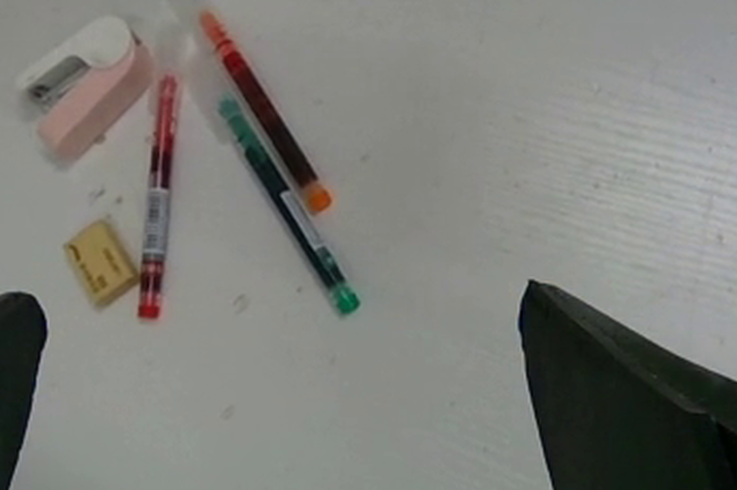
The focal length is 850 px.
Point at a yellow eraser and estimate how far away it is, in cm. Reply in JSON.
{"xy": [99, 258], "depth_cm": 37.5}
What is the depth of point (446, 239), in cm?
35.2
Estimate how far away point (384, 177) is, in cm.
36.5
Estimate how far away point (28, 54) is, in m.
0.425
